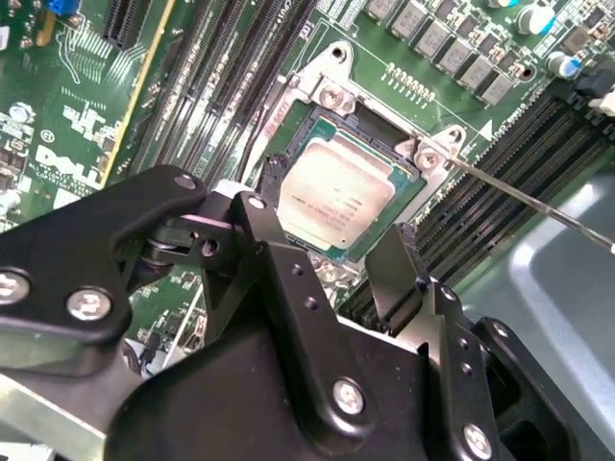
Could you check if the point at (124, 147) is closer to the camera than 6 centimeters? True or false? False.
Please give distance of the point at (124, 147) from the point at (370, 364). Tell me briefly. Best guess: 10.5 centimeters.
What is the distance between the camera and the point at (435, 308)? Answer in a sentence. I'd say 11.0 centimeters.
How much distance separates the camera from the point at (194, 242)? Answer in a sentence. It's about 10.0 centimeters away.
